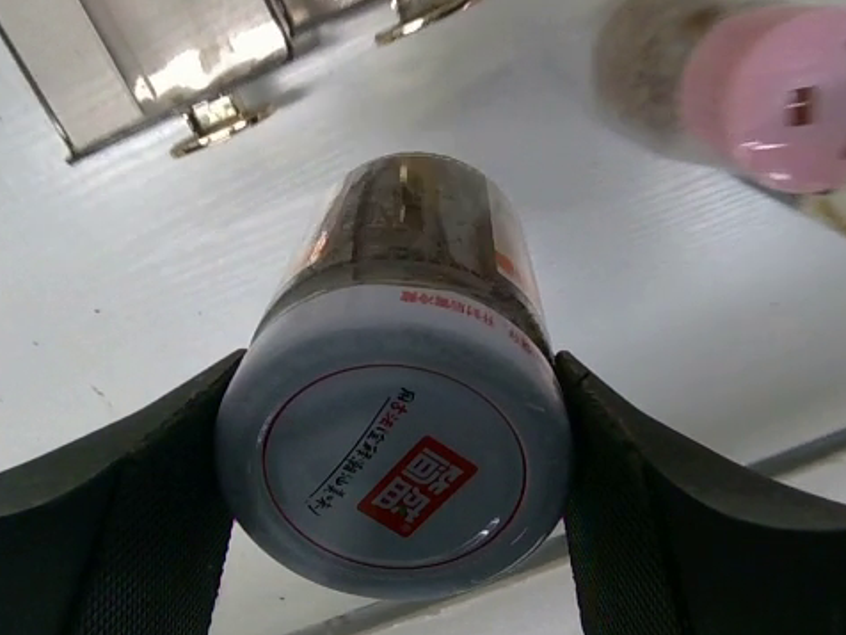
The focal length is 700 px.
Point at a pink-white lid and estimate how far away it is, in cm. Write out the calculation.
Location: (790, 88)
Endpoints: (786, 190), (794, 6)
Size in the image = sqrt((794 - 786)**2 + (190 - 6)**2) = 184 px
Real size ~ 4.5 cm
Distance from the camera = focal length * real size / size in the image = 700 * 4.5 / 184 = 17.1 cm
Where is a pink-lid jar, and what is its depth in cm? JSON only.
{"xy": [738, 79], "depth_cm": 17.1}
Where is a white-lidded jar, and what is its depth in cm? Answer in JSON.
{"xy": [395, 433], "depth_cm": 11.0}
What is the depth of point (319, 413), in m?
0.109
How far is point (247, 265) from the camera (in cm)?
29.6
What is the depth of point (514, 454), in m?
0.111
